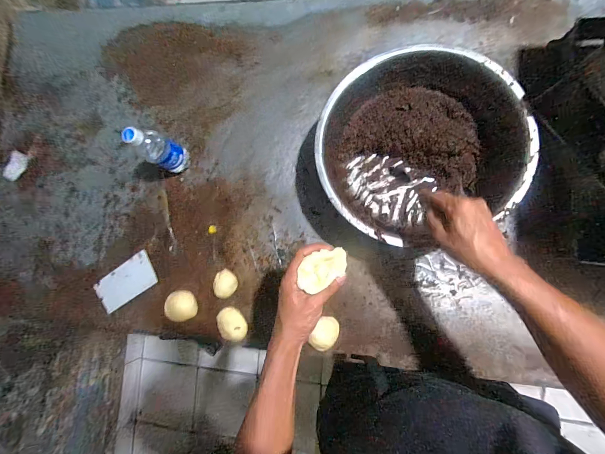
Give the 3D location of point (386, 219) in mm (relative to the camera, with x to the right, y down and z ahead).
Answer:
(175, -16, 611)

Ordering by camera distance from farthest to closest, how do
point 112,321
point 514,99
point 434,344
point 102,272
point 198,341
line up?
1. point 198,341
2. point 112,321
3. point 102,272
4. point 434,344
5. point 514,99

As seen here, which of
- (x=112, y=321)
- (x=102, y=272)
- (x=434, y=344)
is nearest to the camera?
(x=434, y=344)

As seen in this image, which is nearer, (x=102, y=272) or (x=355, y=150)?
(x=355, y=150)

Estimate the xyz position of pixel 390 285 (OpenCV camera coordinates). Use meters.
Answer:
(0.181, 0.120, 0.604)

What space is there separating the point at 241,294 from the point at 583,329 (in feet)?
1.834

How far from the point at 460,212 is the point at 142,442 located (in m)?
1.825

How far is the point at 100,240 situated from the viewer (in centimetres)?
71.1

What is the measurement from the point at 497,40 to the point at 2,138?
117.2cm

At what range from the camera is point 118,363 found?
4.553ft

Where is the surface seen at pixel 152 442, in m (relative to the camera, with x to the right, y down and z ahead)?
(-0.739, 1.064, 1.446)

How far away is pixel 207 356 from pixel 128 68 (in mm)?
1260

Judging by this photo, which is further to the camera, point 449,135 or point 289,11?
point 289,11

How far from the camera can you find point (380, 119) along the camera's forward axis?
0.607 meters

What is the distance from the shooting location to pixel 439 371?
0.564 metres

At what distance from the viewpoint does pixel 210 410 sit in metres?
1.419

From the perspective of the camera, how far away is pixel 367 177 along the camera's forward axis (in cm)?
63.1

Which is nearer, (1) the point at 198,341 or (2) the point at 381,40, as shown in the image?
(2) the point at 381,40

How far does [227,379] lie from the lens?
1.445m

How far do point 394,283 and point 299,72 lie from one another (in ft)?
1.691

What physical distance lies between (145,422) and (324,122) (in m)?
1.690

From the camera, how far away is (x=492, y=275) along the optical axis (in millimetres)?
351

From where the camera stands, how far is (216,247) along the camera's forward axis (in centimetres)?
67.4
